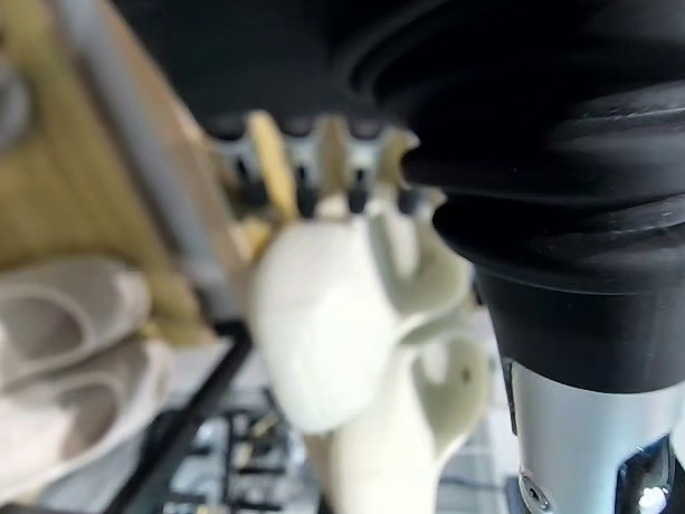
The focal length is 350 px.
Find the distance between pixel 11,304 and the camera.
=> Close to 27.2 centimeters.
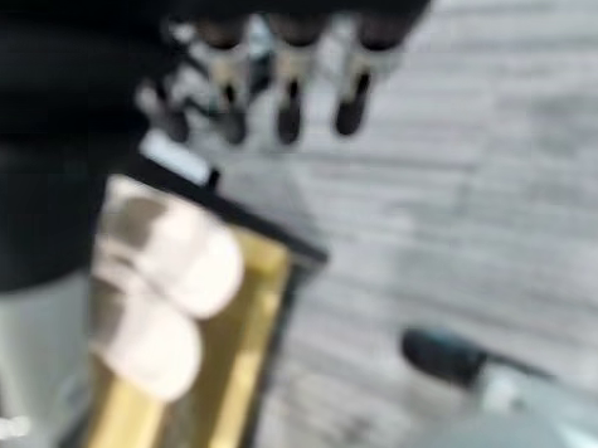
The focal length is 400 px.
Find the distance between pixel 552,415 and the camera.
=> Close to 25.7 centimeters.
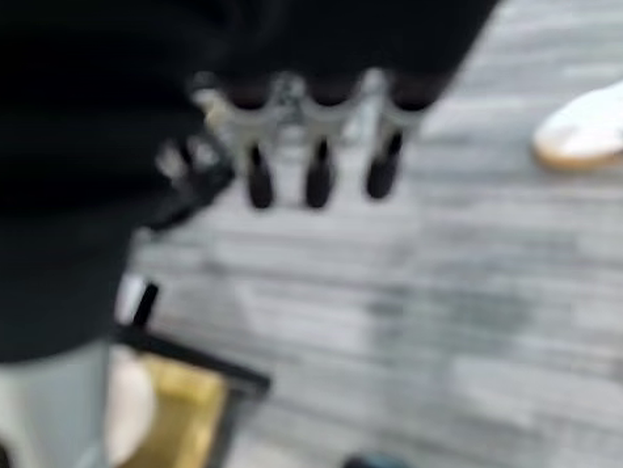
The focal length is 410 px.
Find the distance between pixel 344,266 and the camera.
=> Close to 71.7 centimeters.
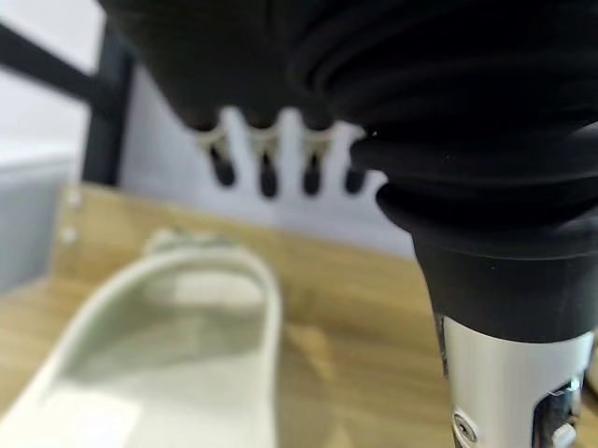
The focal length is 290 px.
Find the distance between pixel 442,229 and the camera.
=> Close to 6.7 centimeters.
